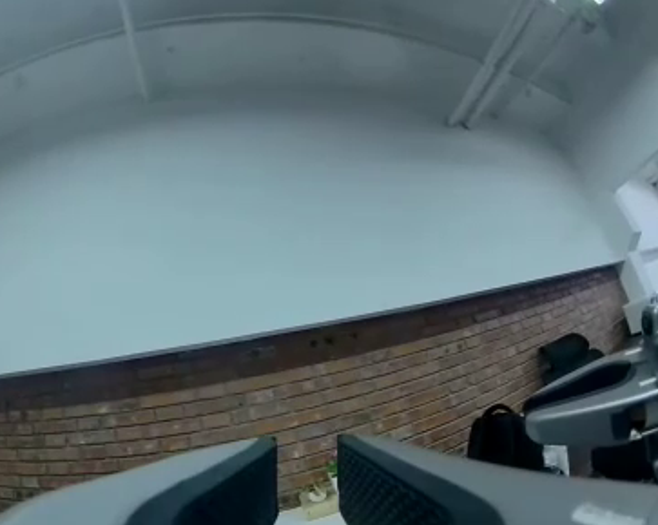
Input: Which is the far one, the spot at pixel (435, 359) or the spot at pixel (169, 73)?
Output: The spot at pixel (169, 73).
Input: Which is closer to the camera if you compare the spot at pixel (339, 420) and the spot at pixel (396, 248)?
Output: The spot at pixel (339, 420).
Input: How much deeper does the spot at pixel (136, 96) sit in the image than the spot at pixel (535, 428)?
Output: 125.7 centimetres.
Input: How far is it from the spot at pixel (214, 276) over to the spot at pixel (396, 248)?
Output: 79.7 centimetres.
